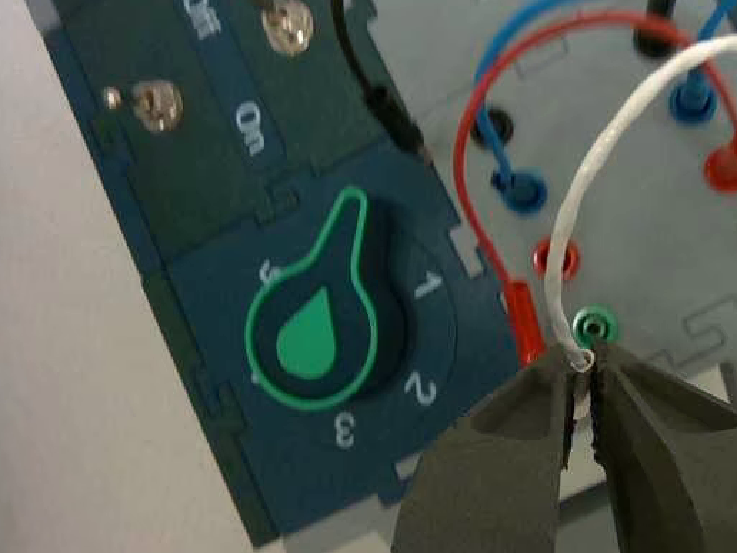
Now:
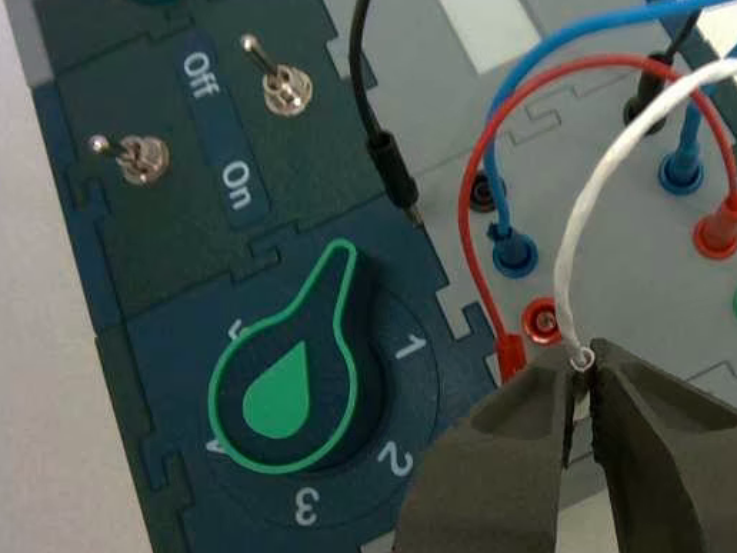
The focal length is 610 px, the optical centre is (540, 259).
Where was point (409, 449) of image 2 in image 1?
[432, 378]
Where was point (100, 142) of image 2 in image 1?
[113, 96]
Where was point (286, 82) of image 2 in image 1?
[285, 17]
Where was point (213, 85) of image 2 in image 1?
[214, 23]
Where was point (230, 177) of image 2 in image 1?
[243, 121]
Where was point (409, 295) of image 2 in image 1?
[423, 234]
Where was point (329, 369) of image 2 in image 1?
[351, 312]
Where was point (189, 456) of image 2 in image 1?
[237, 386]
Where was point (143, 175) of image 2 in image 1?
[161, 121]
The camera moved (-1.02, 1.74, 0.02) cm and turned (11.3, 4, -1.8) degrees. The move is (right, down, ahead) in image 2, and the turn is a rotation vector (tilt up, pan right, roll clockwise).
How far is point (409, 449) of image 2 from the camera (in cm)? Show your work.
In image 1: (432, 378)
Lens distortion: small
Without the rotation = (432, 378) rotated by (-11.3, -4, 1.8) degrees = (373, 508)
Disparity in y = 508 − 449 = 59 px
Pixels from centre = 508 − 259 = 249 px
Depth = (focal length × move down − pixels from centre × move ahead) ÷ disparity = (610 × 1.74 − 249 × 0.02) ÷ 59 = (1061.4 − 4.98) ÷ 59 = 1056.42 ÷ 59 = 17.9 cm
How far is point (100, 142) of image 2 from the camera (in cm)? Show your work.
In image 1: (113, 96)
Lens distortion: small
Without the rotation = (113, 96) rotated by (-11.3, -4, 1.8) degrees = (67, 201)
Disparity in y = 201 − 142 = 59 px
Pixels from centre = 201 − 259 = -58 px
Depth = (focal length × move down − pixels from centre × move ahead) ÷ disparity = (610 × 1.74 − (-58) × 0.02) ÷ 59 = (1061.4 − (-1.16)) ÷ 59 = 1062.56 ÷ 59 = 18.0 cm
